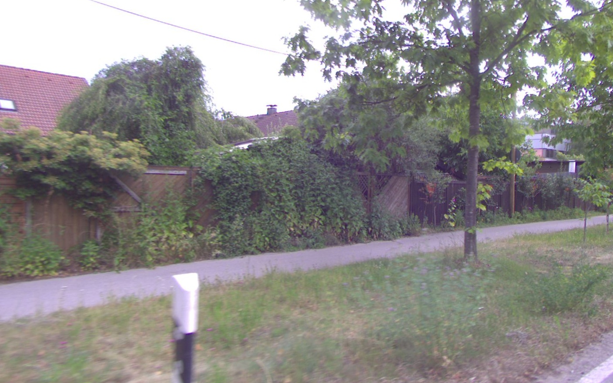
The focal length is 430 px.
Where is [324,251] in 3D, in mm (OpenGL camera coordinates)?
(428, -1307, -9862)

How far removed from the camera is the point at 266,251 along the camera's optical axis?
9.93 m

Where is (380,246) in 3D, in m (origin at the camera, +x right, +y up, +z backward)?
(1.84, -1.31, -10.58)

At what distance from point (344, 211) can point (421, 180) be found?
13.2 ft

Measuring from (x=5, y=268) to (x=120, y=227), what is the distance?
6.83ft

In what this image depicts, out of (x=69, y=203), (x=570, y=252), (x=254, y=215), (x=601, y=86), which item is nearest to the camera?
(x=570, y=252)

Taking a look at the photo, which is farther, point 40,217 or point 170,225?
point 170,225

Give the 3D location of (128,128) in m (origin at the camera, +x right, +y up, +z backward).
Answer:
(-4.75, 1.64, -12.02)

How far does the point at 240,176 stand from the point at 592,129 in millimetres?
12048

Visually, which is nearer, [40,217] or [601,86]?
[40,217]

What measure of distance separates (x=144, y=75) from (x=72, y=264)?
600cm

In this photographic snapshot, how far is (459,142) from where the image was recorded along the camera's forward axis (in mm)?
20283

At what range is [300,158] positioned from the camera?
11.7 meters

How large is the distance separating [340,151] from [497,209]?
26.2 ft

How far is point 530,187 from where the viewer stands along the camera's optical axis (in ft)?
59.9

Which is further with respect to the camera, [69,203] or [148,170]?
[148,170]

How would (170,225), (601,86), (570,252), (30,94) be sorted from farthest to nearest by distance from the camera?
1. (30,94)
2. (601,86)
3. (170,225)
4. (570,252)

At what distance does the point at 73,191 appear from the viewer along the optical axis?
8684mm

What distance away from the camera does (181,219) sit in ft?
31.9

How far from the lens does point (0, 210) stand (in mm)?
7973

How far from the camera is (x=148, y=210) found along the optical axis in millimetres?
9476

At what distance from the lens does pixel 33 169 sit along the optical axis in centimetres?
819

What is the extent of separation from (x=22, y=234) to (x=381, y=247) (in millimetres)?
7163
